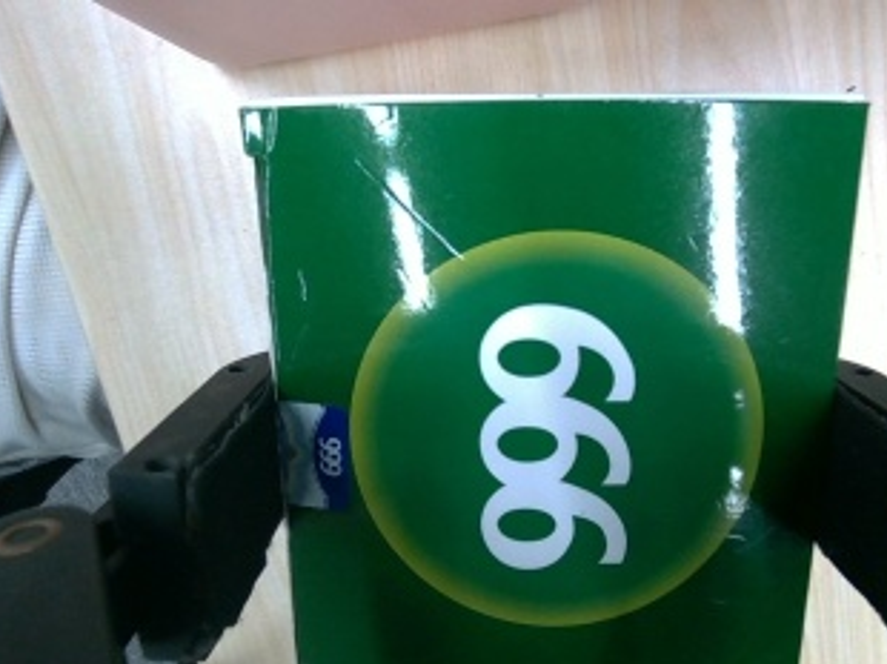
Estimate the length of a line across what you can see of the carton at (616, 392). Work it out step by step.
True size ~ 6.3 cm
Opposite edges: (278, 392), (831, 392)
Size in the image = 831 - 278 = 553 px
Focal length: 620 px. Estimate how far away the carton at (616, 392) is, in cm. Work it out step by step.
Distance = focal length * true size / size in the image = 620 * 6.3 / 553 = 7.1 cm
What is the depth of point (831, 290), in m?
0.07
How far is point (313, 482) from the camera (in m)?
0.07
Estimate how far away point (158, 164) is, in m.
0.22
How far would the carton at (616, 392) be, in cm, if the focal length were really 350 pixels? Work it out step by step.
Distance = focal length * true size / size in the image = 350 * 6.3 / 553 = 4.0 cm
